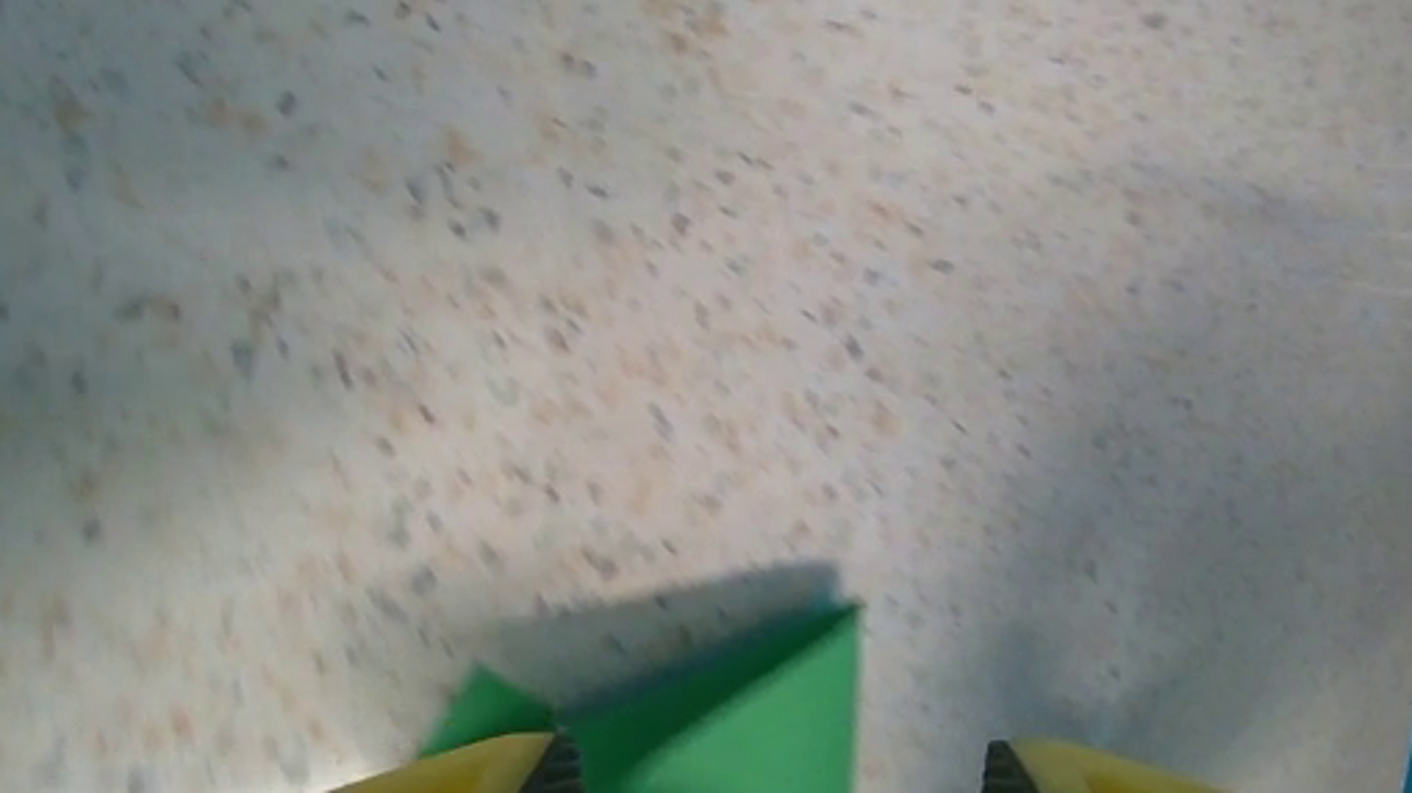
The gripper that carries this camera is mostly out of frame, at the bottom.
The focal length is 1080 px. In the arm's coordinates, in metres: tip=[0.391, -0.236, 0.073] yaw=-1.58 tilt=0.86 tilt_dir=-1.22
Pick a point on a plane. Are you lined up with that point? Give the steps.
Plane: pixel (739, 769)
Where the gripper would land if it went straight down: (414, 598)
Gap right in the image ≈ 0.045 m
Gap up in the image ≈ -0.039 m
Image right, in the arm's axes = (cos(yaw), sin(yaw)) = (cos(-1.58), sin(-1.58)) = (-0.009, -1.000)
Image up, in the arm's axes = (-sin(yaw), cos(yaw)) = (1.000, -0.009)
Move = gap right × image right + gap up × image up = 0.045 × (-0.009, -1.000) + (-0.039) × (1.000, -0.009) = (-0.039, -0.045) m
New position = tip + move = (0.391, -0.236) + (-0.039, -0.045) = (0.352, -0.281) m
Length of the move = √((-0.039)² + (-0.045)²) = 0.060 m
Lined up (within 0.02 m)? 0.060 ≥ 0.02, so no
